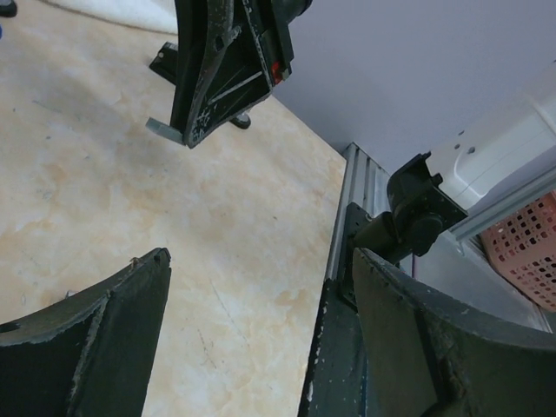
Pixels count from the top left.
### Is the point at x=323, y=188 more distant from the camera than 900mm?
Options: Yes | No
No

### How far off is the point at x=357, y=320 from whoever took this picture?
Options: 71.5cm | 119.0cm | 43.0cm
43.0cm

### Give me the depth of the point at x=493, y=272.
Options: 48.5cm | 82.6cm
82.6cm

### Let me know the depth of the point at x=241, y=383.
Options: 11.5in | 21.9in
11.5in

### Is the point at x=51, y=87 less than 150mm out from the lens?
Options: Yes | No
No

